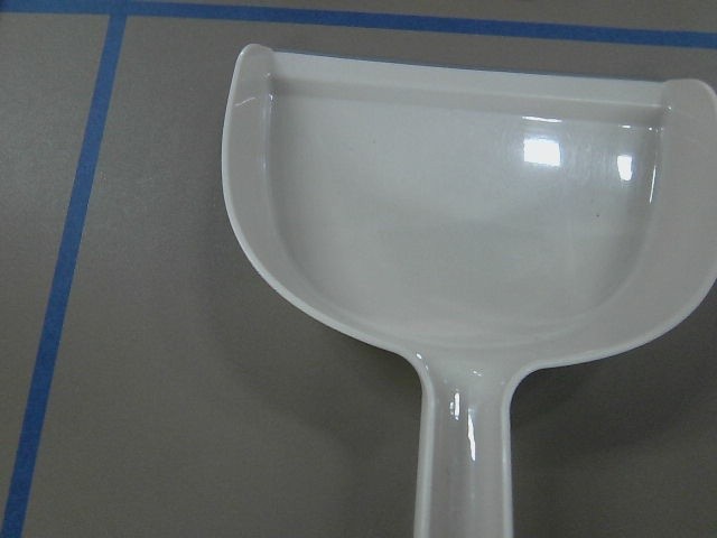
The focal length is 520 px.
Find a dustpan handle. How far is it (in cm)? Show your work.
Location: (464, 501)
Edge pixels: (420, 446), (509, 446)
Size in pixels = 509 - 420 = 89 px
Actual size ≈ 3.0 cm
Depth = focal length * actual size / size in pixels = 520 * 3.0 / 89 = 17.5 cm
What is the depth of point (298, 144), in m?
0.28
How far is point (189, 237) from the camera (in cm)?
27.0
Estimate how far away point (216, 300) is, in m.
0.26
